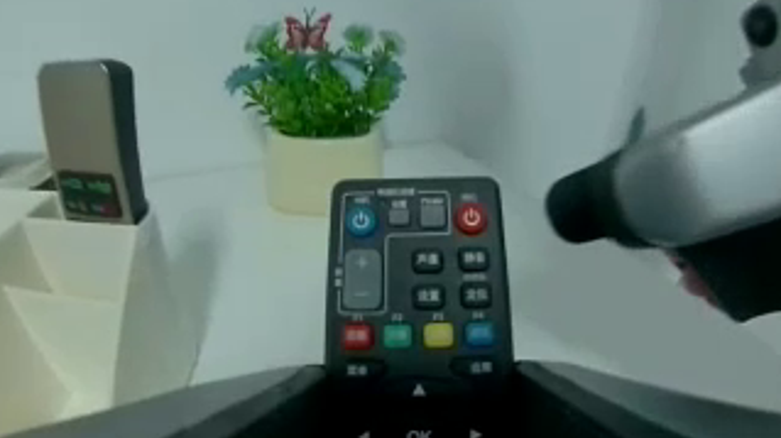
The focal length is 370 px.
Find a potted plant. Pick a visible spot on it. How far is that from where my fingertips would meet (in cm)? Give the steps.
Where the fingertips would meet: at (450, 364), depth ~ 11.0 cm
Potted plant: at (321, 96), depth ~ 32.9 cm
Forward = object depth - fingertip depth = 32.9 - 11.0 = 21.9 cm
Right of the fingertips ~ -10.3 cm
Down from the fingertips ~ -14.4 cm
Distance = sqrt(forward**2 + right**2 + down**2) = sqrt(21.9**2 + (-10.3)**2 + (-14.4)**2) = 28.2 cm
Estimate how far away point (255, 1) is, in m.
0.353
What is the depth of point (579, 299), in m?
0.286
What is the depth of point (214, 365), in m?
0.195
